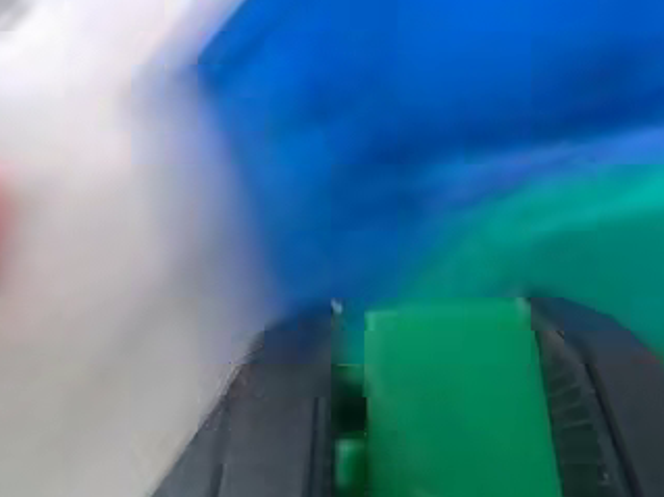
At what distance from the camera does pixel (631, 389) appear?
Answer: about 2.7 in
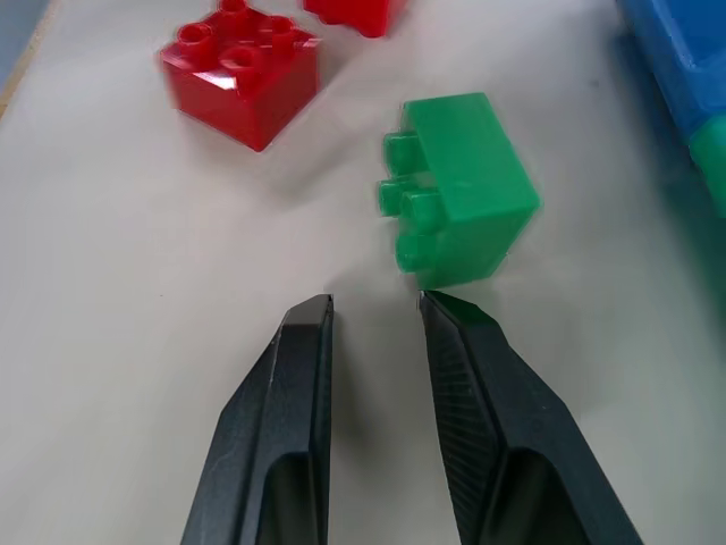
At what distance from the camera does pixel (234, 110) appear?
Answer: about 4.4 in
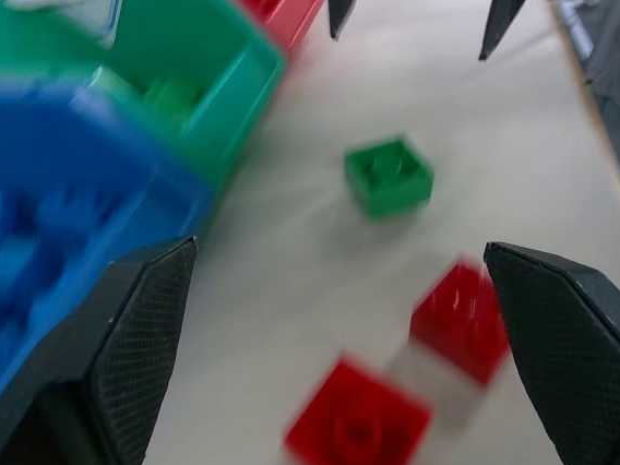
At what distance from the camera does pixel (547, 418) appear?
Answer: about 3.0 in
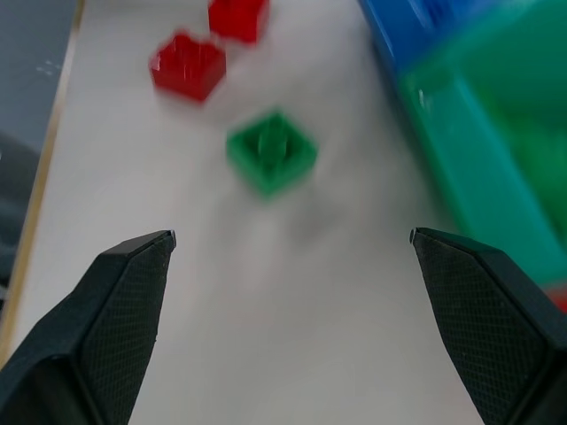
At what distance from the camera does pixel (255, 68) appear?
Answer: about 9.7 in
